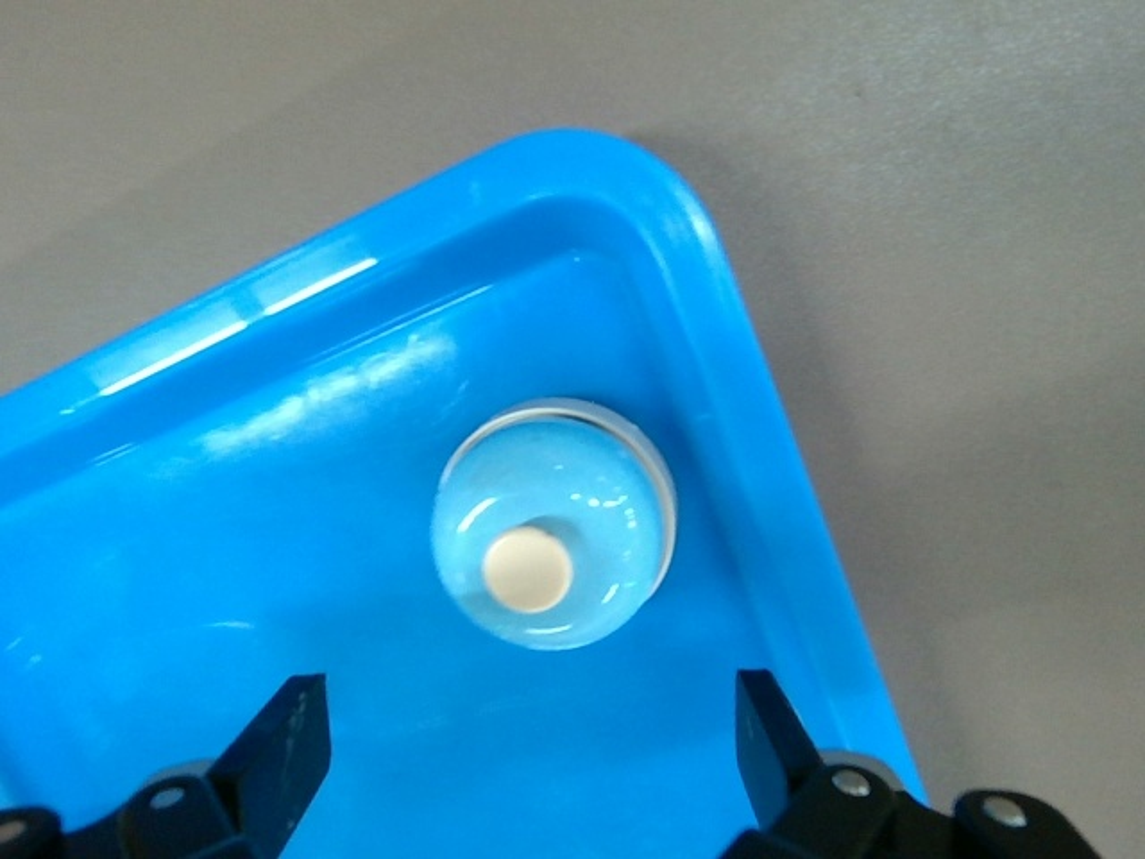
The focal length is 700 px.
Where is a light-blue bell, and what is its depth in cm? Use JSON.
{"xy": [557, 546], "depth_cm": 15.3}
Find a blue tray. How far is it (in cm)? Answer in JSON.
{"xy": [271, 537], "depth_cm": 21.2}
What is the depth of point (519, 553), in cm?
15.3
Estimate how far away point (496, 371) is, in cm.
18.8
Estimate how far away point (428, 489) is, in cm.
20.0
